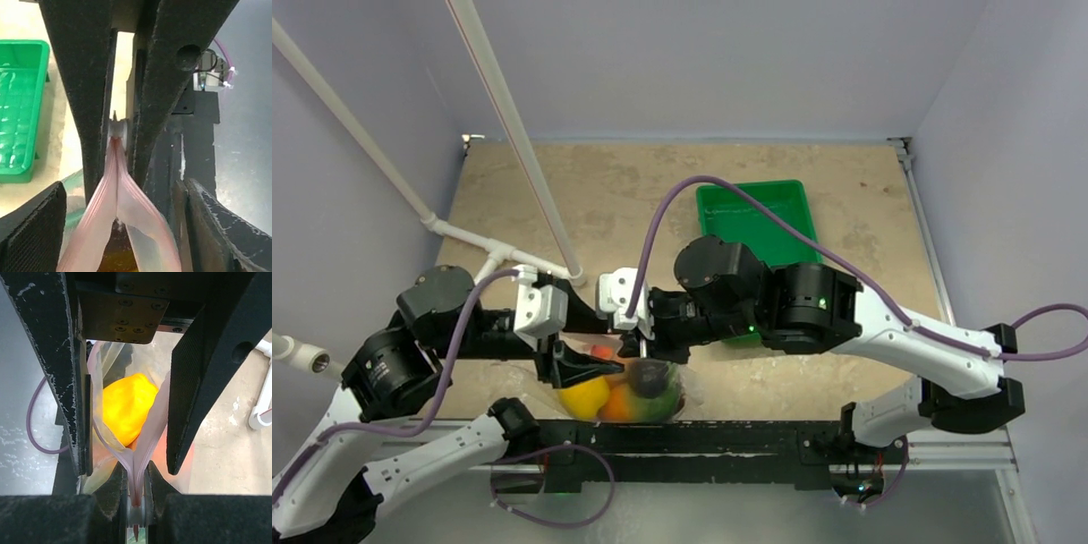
Say how far the pinkish zipper @ (92, 234) is from pixel (31, 247). -> about 44 millimeters
how far away is pixel (13, 5) from pixel (93, 173) -> about 710 millimeters
Please tell me whether pixel (102, 221) or pixel (19, 234) is farther from the camera. -> pixel (102, 221)
Along the viewing direction, how far away is the pinkish zipper @ (92, 234)? -> about 137 millimeters
How far away does pixel (31, 247) sit from the point where this was shot? -> about 95 millimeters
How far is pixel (171, 202) to pixel (220, 250)? -> about 449 millimeters
Checking: how far is pixel (93, 173) from my camera right now? -> about 131 millimeters
Guess how far pixel (13, 5) is from the lens. -> about 739 millimeters
